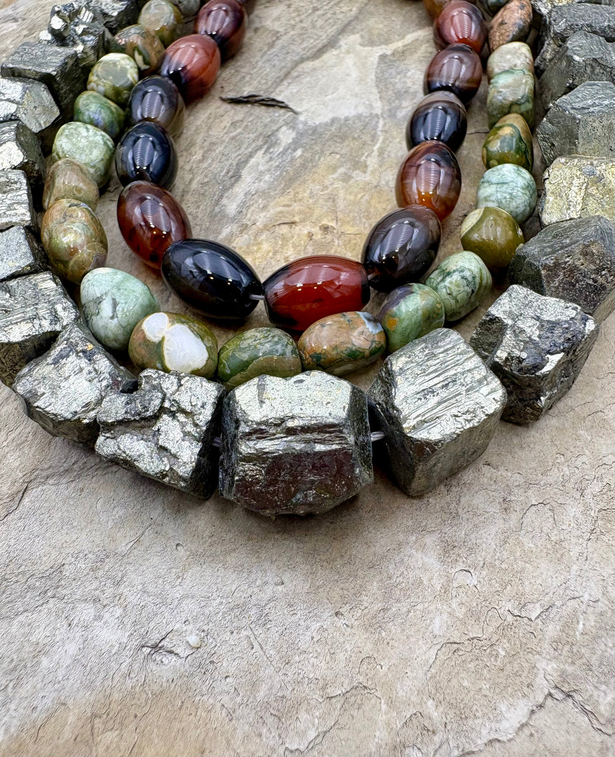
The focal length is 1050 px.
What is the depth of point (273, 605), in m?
0.142
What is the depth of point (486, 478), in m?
0.151
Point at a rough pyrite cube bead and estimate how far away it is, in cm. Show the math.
Pixel: (434, 409)
Endpoints: (416, 495), (449, 328)
Span in pixels = sqrt((449 - 416)**2 + (495 - 328)**2) = 170 px
Real span ~ 2.3 cm
Distance from the camera = focal length * real span / span in pixels = 1050 * 2.3 / 170 = 14.2 cm
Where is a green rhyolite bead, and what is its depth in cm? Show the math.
Pixel: (174, 344)
Endpoints: (130, 336), (217, 354)
Span in pixels = sqrt((217 - 130)**2 + (354 - 336)**2) = 89 px
Real span ~ 1.3 cm
Distance from the camera = focal length * real span / span in pixels = 1050 * 1.3 / 89 = 15.3 cm
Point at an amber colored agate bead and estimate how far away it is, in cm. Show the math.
Pixel: (315, 290)
Endpoints: (265, 303), (367, 277)
Span in pixels = sqrt((367 - 265)**2 + (303 - 277)**2) = 105 px
Real span ~ 1.6 cm
Distance from the camera = focal length * real span / span in pixels = 1050 * 1.6 / 105 = 16.0 cm
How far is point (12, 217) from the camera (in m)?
0.168
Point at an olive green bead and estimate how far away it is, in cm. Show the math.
Pixel: (257, 356)
Endpoints: (218, 365), (296, 348)
Span in pixels = sqrt((296 - 218)**2 + (365 - 348)**2) = 80 px
Real span ~ 1.2 cm
Distance from the camera = focal length * real span / span in pixels = 1050 * 1.2 / 80 = 15.8 cm
